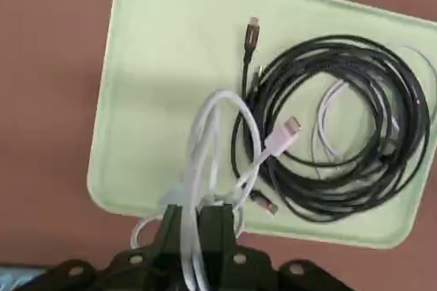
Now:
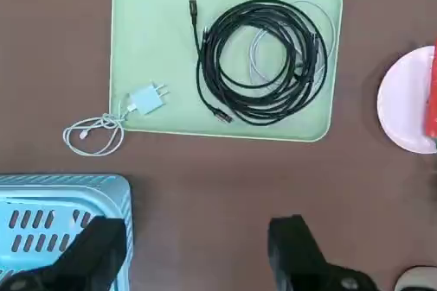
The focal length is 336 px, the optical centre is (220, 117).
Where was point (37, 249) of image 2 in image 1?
out of view
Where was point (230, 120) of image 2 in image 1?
[275, 211]
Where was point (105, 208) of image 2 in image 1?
out of view
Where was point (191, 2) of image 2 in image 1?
[251, 28]
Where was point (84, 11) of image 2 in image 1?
[62, 12]
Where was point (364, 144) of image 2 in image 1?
out of view
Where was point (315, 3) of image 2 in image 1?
[423, 53]
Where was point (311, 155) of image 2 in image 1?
[379, 266]
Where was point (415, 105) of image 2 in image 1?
out of view
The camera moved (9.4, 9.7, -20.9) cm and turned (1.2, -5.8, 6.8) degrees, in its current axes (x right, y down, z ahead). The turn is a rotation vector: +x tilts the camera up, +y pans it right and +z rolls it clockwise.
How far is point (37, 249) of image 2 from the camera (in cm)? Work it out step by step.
In image 1: out of view, so can't triangulate
Depth by eye ≈ 60.6 cm
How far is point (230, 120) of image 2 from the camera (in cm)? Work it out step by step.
In image 1: (275, 211)
Lens distortion: small
Without the rotation = (275, 211) rotated by (-1.2, 5.8, -6.8) degrees = (323, 212)
Parallax in x = 323 - 230 = 93 px
Pixels from centre = 323 - 220 = 103 px
Depth = (focal length · move right - pixels from centre · move ahead) / parallax = (336 · 9.4 - 103 · (-20.9)) / 93 = (3158.4 - (-2152.7)) / 93 = 5311.1 / 93 = 57.1 cm
